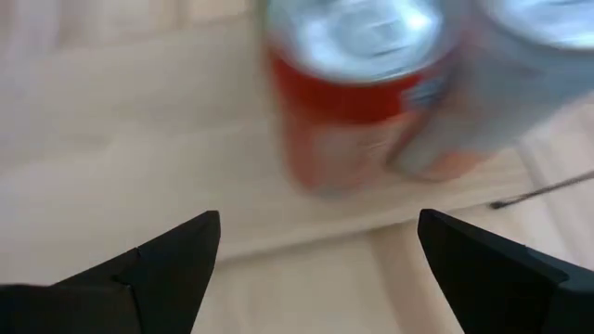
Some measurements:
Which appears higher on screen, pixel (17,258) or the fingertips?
In the photo, the fingertips appear higher than pixel (17,258).

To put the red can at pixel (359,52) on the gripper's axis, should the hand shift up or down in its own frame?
In gripper coordinates, pointing straight at the red can at pixel (359,52) requires the gripper to move up.

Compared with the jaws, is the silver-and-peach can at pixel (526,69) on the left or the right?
The lateral correction needed for the silver-and-peach can at pixel (526,69) is to the right.

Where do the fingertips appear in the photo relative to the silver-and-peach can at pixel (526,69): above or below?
In the photo, the fingertips are below the silver-and-peach can at pixel (526,69).

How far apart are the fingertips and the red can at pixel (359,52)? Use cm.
The separation between the fingertips and the red can at pixel (359,52) measures 5.8 cm.

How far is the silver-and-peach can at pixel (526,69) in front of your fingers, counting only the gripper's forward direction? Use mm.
Along where the gripper points, the separation between its tips and the silver-and-peach can at pixel (526,69) is 11 mm.

